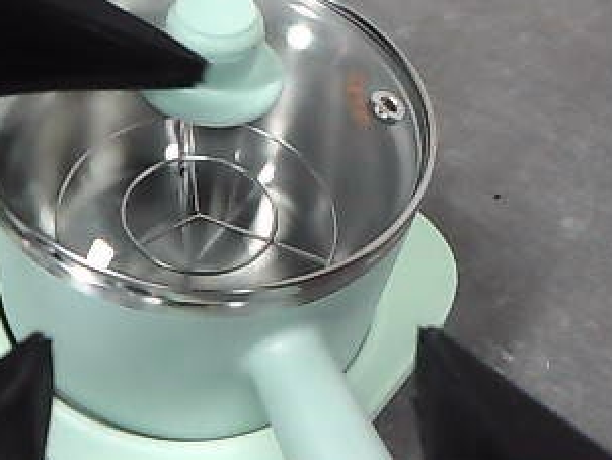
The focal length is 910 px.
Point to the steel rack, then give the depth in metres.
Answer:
(197, 207), 0.353 metres

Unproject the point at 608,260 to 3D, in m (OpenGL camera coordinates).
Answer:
(0.156, -0.015, -0.491)

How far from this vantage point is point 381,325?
0.378 meters

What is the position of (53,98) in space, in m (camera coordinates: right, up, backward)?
(-0.095, 0.049, -0.336)

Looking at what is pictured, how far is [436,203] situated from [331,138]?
6.35 inches

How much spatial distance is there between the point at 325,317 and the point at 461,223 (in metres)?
0.217

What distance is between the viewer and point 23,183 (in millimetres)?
310

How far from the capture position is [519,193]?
0.512 meters

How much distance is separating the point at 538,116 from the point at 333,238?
256 mm

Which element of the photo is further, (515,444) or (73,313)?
(73,313)

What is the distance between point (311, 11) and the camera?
0.346 m

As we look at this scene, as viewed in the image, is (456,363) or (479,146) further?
(479,146)

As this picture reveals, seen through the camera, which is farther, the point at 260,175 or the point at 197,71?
the point at 260,175

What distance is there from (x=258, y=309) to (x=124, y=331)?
0.137 feet

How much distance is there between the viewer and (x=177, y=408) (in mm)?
312

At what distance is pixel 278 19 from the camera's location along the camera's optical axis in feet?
1.148

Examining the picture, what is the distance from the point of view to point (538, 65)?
58.5cm

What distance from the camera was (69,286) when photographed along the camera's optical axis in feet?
0.892
